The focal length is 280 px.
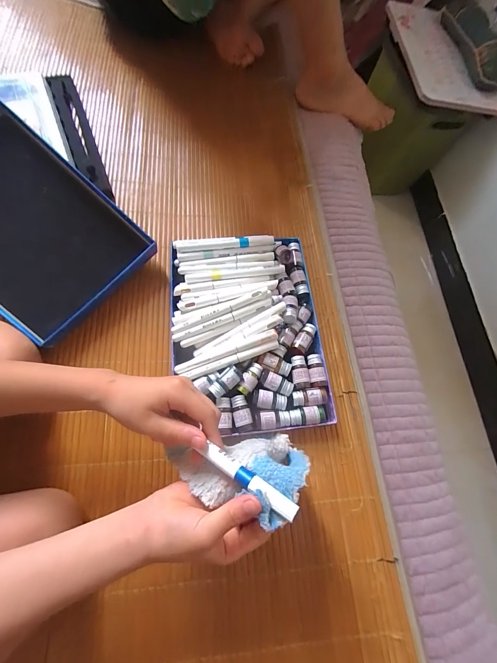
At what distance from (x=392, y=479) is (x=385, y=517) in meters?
0.04

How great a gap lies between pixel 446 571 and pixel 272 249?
441 millimetres

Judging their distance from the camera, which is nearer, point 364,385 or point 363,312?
point 364,385

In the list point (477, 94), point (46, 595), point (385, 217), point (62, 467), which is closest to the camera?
point (46, 595)

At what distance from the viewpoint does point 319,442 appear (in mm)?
353

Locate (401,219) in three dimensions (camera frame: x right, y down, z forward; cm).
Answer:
(61.0, -44.6, 113.6)

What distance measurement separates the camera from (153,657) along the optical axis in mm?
274

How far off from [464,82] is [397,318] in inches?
32.35

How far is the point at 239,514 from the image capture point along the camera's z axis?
200mm

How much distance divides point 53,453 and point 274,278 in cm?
34.9

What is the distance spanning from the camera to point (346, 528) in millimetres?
321

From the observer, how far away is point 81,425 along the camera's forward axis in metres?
0.34

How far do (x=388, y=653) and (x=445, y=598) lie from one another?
0.269 feet

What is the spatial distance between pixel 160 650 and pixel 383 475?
291mm

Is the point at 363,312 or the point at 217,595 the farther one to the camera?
the point at 363,312

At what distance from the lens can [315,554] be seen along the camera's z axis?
313mm

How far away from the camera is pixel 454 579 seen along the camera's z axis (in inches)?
12.33

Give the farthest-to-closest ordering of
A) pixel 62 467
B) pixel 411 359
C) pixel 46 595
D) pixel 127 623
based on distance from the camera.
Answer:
pixel 411 359 > pixel 62 467 > pixel 127 623 > pixel 46 595

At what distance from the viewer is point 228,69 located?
2.352ft

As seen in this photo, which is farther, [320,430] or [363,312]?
[363,312]

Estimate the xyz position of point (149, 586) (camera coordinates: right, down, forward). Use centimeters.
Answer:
(-10.1, 26.0, 29.1)

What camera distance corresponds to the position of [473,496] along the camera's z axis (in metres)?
0.80

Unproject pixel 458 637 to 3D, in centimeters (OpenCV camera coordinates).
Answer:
(21.6, 31.5, 29.3)
